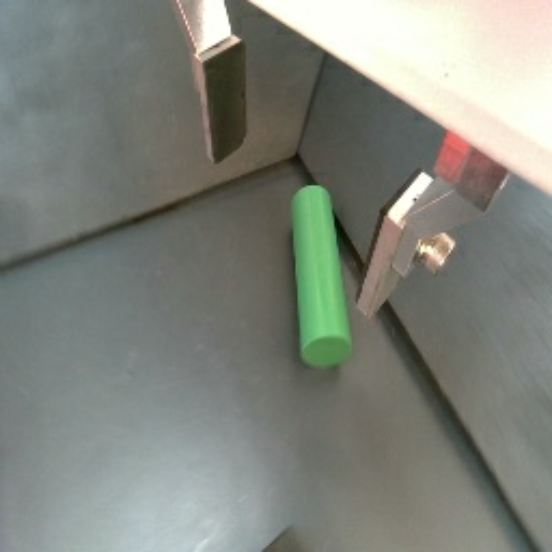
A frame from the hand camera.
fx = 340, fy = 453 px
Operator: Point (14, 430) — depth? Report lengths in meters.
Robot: around 0.201 m
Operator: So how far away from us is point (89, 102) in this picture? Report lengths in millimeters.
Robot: around 250 mm
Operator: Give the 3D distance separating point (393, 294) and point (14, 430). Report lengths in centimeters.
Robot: around 25.2 cm
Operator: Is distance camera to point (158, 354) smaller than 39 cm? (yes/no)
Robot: yes
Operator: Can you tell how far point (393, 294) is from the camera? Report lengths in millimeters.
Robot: around 240 mm
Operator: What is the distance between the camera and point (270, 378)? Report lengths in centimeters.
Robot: around 22.4 cm
